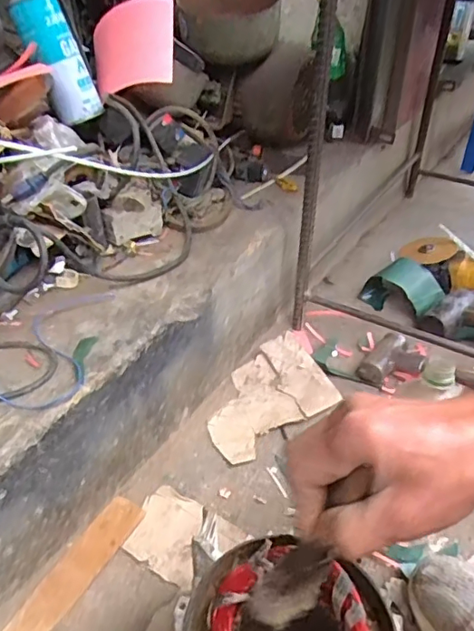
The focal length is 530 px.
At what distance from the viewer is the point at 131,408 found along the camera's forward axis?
2.053 feet

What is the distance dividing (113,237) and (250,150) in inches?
15.77

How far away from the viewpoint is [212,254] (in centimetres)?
75.5

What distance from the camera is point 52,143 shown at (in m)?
0.667

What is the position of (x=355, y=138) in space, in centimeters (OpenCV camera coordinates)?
(25.4, -37.9, 113.7)

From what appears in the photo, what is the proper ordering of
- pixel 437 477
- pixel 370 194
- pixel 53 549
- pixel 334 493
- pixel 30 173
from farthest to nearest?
1. pixel 370 194
2. pixel 30 173
3. pixel 53 549
4. pixel 334 493
5. pixel 437 477

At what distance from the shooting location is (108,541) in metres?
0.596

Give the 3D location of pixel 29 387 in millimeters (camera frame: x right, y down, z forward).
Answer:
(-210, 73, 543)

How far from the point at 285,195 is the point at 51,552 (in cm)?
62.8

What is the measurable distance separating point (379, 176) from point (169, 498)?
825 mm

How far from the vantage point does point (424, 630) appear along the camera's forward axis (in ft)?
1.683

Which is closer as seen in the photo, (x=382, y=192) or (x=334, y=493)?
(x=334, y=493)

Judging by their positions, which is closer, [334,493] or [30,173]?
[334,493]

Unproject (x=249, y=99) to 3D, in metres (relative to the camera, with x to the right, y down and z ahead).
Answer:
(0.024, -0.404, 0.995)

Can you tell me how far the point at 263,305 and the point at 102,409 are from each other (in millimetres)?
344

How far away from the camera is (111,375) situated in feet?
1.874

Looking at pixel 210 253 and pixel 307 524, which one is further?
pixel 210 253

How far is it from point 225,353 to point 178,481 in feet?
0.666

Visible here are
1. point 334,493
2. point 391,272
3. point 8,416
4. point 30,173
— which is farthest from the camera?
point 391,272

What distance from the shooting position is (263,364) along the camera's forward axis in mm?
806

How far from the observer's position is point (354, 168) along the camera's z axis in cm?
109.6

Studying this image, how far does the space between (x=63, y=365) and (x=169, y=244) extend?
0.269 m

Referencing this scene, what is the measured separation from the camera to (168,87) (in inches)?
30.90
